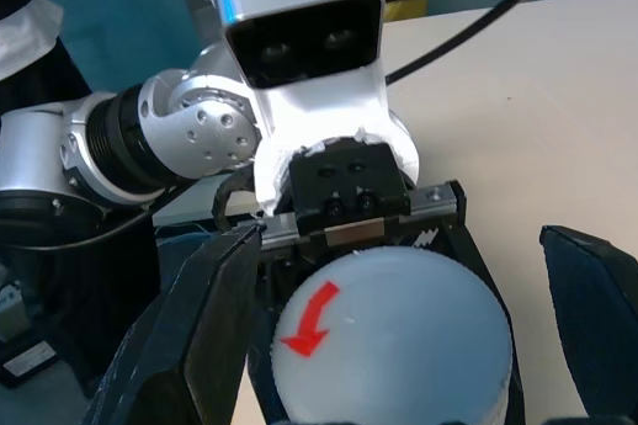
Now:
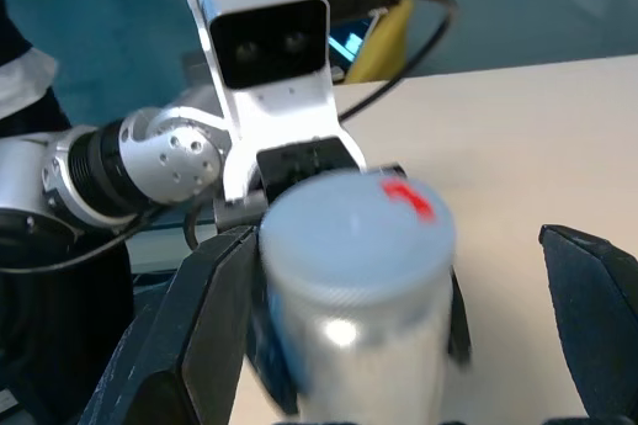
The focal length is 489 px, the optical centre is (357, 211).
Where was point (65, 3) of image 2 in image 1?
out of view
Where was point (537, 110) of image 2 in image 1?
[581, 49]
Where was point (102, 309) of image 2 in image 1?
[130, 263]
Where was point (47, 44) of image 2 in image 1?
out of view
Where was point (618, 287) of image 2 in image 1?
on the gripper
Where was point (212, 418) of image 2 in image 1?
on the gripper
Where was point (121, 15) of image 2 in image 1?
out of view
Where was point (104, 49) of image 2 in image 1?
out of view
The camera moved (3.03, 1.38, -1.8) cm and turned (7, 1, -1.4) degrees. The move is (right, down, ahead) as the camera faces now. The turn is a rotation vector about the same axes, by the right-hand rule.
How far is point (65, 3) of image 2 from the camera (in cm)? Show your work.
Same point in image 1: out of view, so can't triangulate
Estimated depth ≈ 127.5 cm
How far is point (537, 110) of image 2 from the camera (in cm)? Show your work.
Same point in image 1: (581, 49)
Lens distortion: small
Without the rotation = (581, 49) rotated by (-7, -1, 1.4) degrees = (567, 119)
Shift in x = 567 - 537 = 30 px
Pixels from centre = 567 - 357 = 210 px
Depth = (focal length × move right - pixels from centre × move ahead) / shift = (489 × 3.03 - 210 × (-1.8)) / 30 = (1481.67 - (-378)) / 30 = 1859.67 / 30 = 62.0 cm
